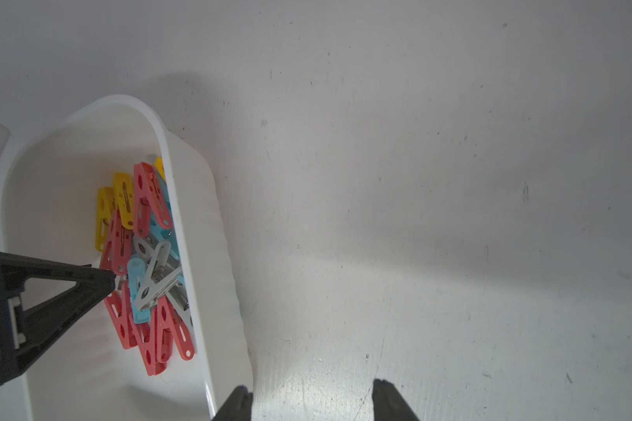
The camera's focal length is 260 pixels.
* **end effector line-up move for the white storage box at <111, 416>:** Left by 148 mm, down by 133 mm
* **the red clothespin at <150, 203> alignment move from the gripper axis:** Left by 110 mm, up by 18 mm
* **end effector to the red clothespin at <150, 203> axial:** 134 mm
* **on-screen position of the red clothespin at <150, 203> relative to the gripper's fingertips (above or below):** Above
